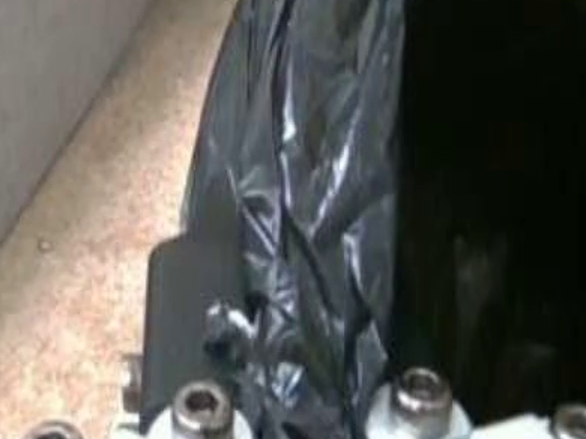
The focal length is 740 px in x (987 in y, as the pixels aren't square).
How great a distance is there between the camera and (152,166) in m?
0.659

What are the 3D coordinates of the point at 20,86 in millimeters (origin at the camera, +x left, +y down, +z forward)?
(229, -85, 589)

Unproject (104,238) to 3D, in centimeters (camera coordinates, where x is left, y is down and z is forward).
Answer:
(16.2, 1.2, 61.4)

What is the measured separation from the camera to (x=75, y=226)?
624mm

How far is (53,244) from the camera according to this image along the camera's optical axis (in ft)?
2.015

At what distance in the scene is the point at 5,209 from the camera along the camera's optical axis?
0.607 m

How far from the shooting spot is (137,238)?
0.610 m

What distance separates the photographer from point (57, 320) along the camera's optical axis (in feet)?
1.853

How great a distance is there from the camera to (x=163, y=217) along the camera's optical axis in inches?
24.40

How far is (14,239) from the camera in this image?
620 millimetres

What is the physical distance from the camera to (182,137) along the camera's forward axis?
67.7cm
